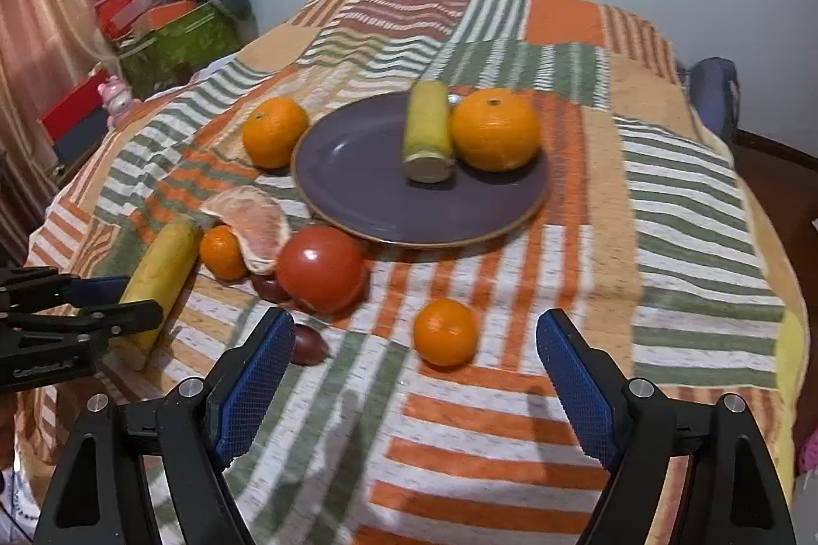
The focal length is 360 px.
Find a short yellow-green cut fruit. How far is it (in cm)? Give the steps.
Pixel: (427, 131)
Endpoints: (405, 132), (449, 132)
Apparent size = 449 - 405 = 44 px
True size ≈ 3.2 cm
Distance from the camera = focal length * true size / apparent size = 360 * 3.2 / 44 = 26.2 cm
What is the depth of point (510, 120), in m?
0.234
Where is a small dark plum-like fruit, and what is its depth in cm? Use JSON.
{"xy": [311, 344], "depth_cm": 16.9}
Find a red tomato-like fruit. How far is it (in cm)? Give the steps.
Pixel: (322, 268)
Endpoints: (293, 302), (355, 240)
Apparent size = sqrt((355 - 293)^2 + (302 - 240)^2) = 88 px
True size ≈ 4.8 cm
Distance from the camera = focal length * true size / apparent size = 360 * 4.8 / 88 = 19.6 cm
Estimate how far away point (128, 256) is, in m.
0.219
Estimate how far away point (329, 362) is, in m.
0.173
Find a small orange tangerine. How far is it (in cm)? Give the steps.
Pixel: (445, 332)
Endpoints: (412, 334), (479, 334)
Apparent size = 479 - 412 = 67 px
True size ≈ 3.3 cm
Distance from the camera = focal length * true size / apparent size = 360 * 3.3 / 67 = 17.7 cm
